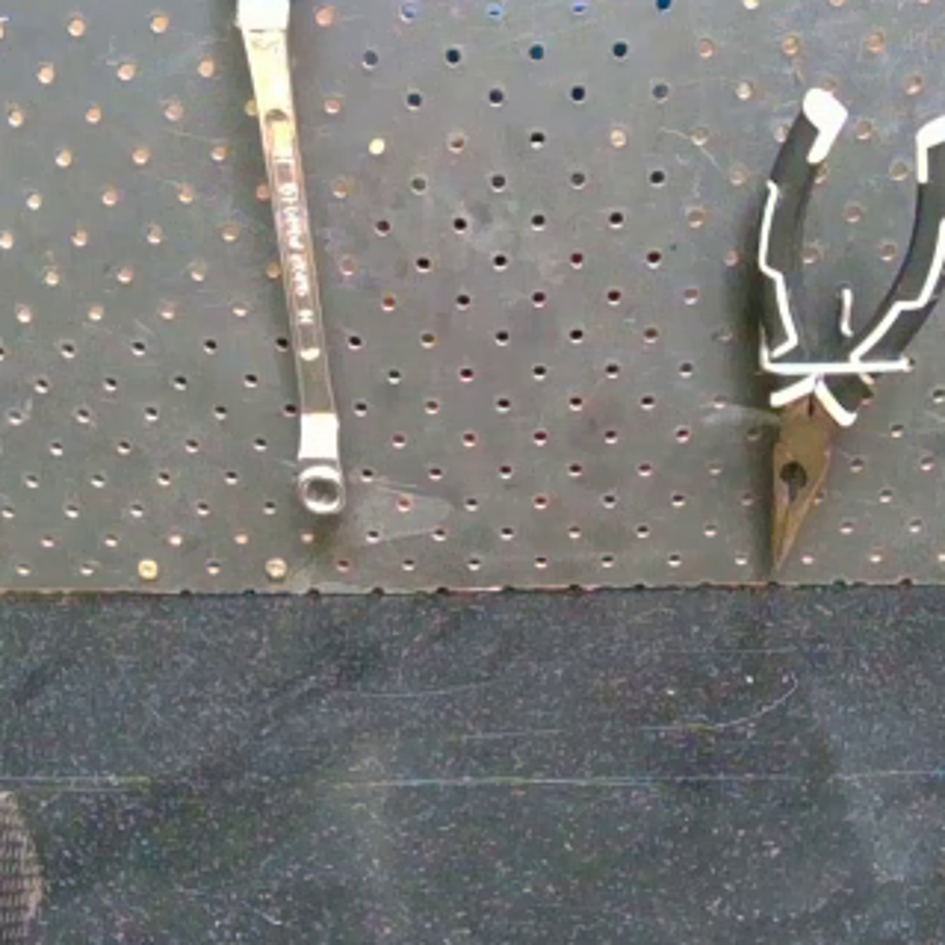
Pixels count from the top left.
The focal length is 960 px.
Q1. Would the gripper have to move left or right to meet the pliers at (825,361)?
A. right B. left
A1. A

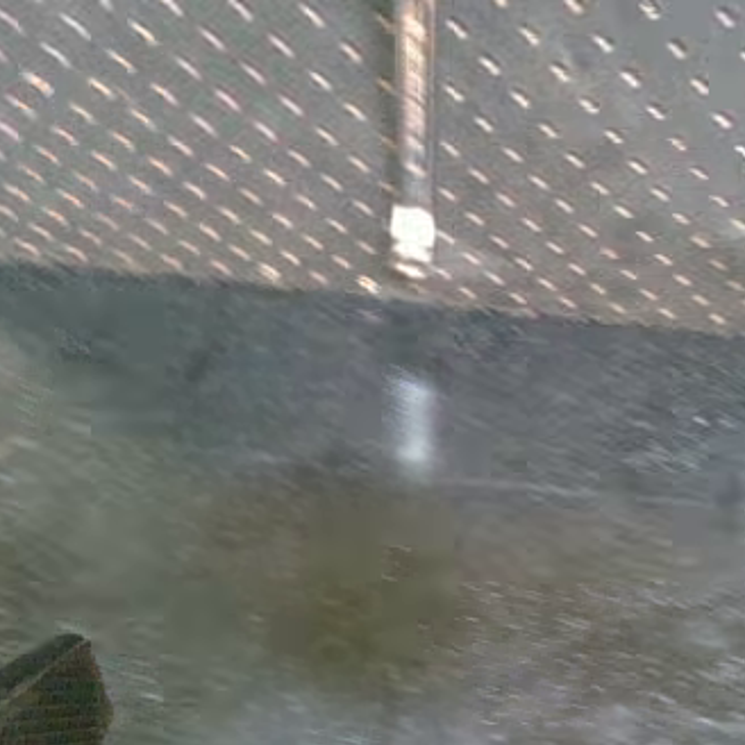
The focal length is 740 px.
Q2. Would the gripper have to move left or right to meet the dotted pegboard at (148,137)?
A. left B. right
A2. A

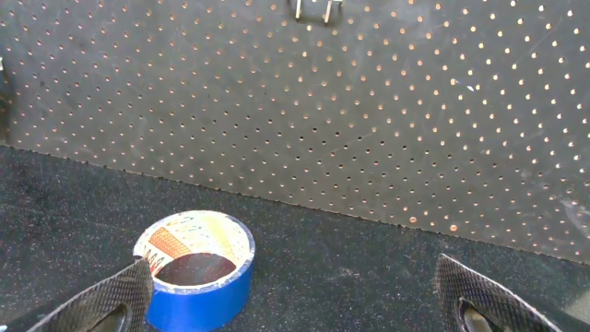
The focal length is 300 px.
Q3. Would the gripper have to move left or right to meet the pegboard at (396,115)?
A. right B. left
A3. A

